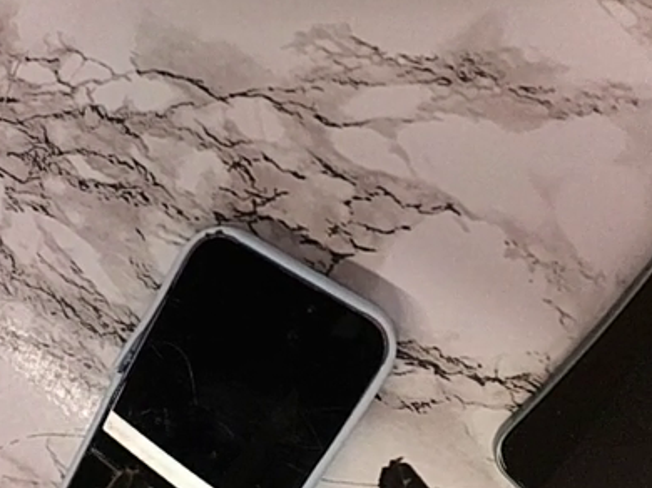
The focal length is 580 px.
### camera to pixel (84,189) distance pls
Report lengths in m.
about 0.197 metres

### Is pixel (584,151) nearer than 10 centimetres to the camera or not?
no

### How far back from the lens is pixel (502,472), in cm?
about 17.4 centimetres

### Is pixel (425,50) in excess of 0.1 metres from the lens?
yes

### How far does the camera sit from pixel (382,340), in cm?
about 17.2 centimetres

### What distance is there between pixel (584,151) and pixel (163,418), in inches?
about 6.5 inches

